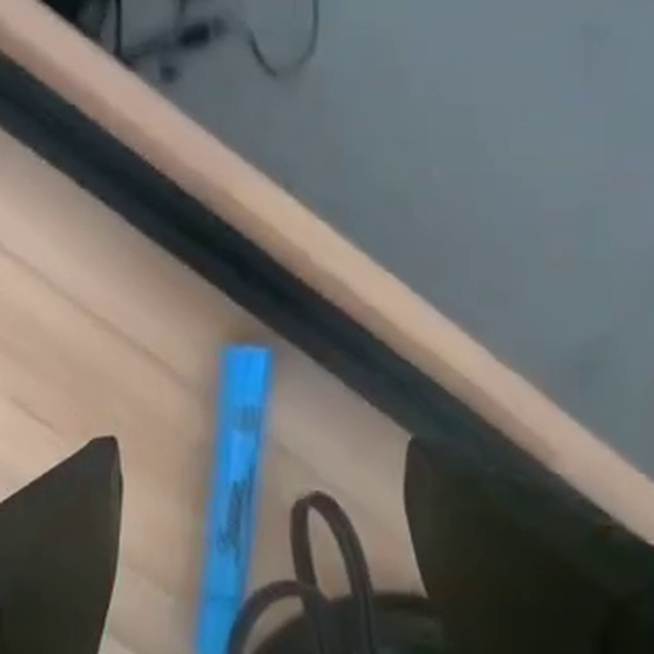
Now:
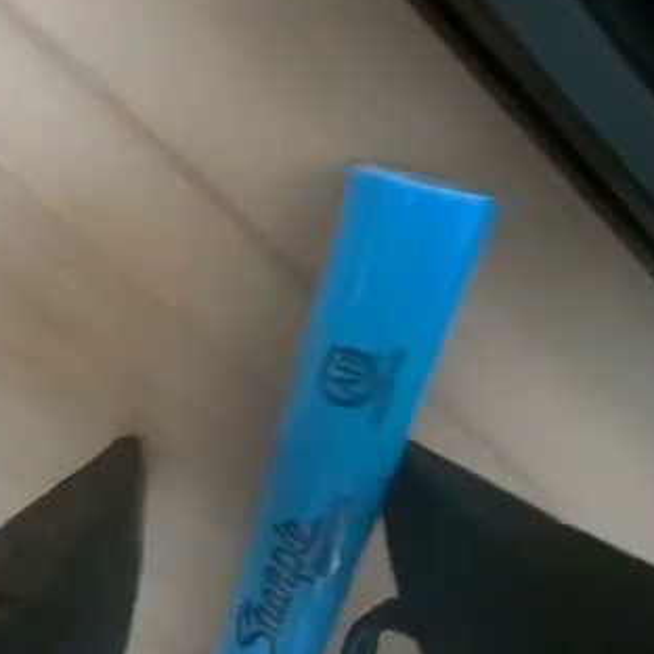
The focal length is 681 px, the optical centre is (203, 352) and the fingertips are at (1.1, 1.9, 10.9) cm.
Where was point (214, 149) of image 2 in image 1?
[159, 341]
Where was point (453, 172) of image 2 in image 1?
[249, 338]
